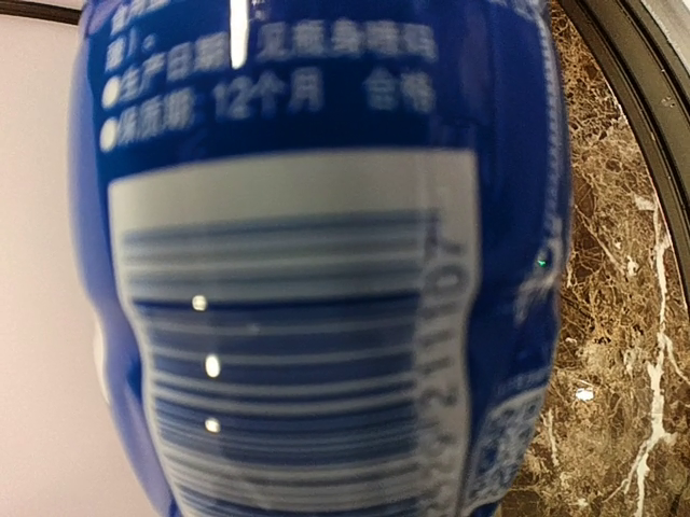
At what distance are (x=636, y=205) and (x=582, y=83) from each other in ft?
0.30

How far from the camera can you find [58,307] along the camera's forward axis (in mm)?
517

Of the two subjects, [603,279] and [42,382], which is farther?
[42,382]

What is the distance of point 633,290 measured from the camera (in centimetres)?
18.2

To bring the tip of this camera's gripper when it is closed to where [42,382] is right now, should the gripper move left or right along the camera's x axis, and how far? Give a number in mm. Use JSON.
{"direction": "left", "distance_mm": 493}

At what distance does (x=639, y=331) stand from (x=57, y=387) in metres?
0.75

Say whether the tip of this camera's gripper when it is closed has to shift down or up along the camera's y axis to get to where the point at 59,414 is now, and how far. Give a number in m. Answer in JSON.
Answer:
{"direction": "down", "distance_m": 0.206}

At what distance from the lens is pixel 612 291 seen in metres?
0.19

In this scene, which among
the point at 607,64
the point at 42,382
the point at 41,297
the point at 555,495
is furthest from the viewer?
the point at 41,297

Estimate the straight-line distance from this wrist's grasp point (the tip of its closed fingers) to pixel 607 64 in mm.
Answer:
278

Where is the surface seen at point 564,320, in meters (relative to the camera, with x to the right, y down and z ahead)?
(0.155, 0.041, 0.217)

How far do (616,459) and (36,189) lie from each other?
0.88 meters

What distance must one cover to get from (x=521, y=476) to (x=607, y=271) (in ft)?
0.55

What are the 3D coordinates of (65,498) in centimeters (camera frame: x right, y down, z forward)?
(-45.6, 40.2, 41.4)

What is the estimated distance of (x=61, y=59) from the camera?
59.8 cm

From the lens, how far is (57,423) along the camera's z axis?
0.46 meters

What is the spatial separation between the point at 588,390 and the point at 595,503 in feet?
0.31

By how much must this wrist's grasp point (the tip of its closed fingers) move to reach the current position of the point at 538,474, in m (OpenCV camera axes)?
(0.152, 0.110, 0.127)

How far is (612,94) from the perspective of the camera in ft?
0.60

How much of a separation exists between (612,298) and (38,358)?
746 mm

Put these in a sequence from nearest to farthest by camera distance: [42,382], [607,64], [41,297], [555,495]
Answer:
[607,64] < [555,495] < [42,382] < [41,297]

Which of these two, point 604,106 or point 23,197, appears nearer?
point 604,106

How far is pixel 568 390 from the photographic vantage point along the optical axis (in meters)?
0.21

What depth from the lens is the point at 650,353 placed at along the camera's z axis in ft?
0.56

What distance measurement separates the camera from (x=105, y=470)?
0.48 meters

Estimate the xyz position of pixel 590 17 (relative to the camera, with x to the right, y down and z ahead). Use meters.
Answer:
(0.184, -0.175, 0.183)

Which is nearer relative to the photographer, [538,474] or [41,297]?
[538,474]
